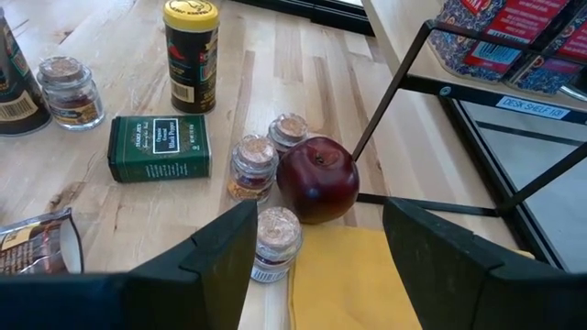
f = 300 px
### How far ahead of the fingertips, in the direction they point, is the green box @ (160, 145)?
The along-axis distance from the fingertips to the green box works out to 14.8 centimeters.

### What is the forward (approach-axis) distance from the jaw tips to the small cork-topped jar @ (253, 164)?
Along the tool axis, the small cork-topped jar @ (253, 164) sits beyond the tool tip by 12.4 centimeters.

### Quick one: lateral offset from the jaws to the green box?
Taken left-right from the claw, the green box is located 12.5 centimeters left.

### In the direction the gripper is pointing, how far off is the dark red apple?
The approach-axis offset between the TCP and the dark red apple is 11.6 centimeters.

### Is the small cork-topped jar @ (253, 164) located on the left relative to the gripper in this image? Return a boolean.
True

